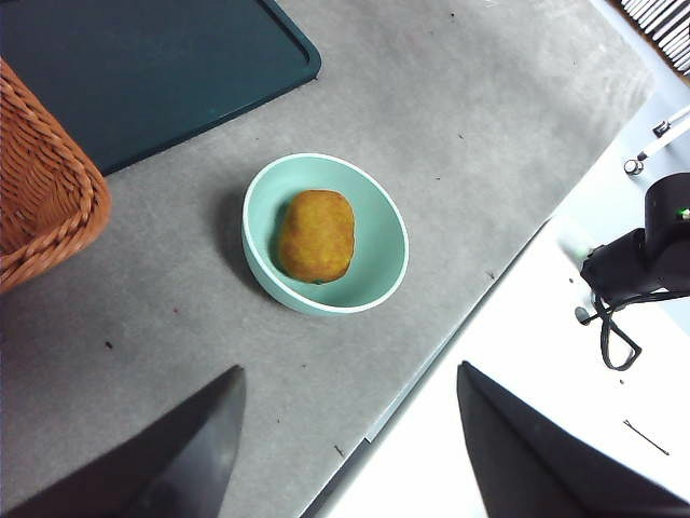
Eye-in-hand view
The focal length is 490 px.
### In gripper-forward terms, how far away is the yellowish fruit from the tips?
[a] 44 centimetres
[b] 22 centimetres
[b] 22 centimetres

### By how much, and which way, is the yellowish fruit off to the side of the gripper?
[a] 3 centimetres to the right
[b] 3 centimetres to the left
[b] 3 centimetres to the left

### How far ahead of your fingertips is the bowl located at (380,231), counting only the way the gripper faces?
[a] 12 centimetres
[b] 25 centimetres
[b] 25 centimetres

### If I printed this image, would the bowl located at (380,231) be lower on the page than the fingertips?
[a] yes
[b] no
[b] no

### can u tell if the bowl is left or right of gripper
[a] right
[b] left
[a] right

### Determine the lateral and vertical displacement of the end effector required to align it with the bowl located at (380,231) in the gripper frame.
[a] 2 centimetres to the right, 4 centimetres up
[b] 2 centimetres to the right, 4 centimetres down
[b] 2 centimetres to the right, 4 centimetres down

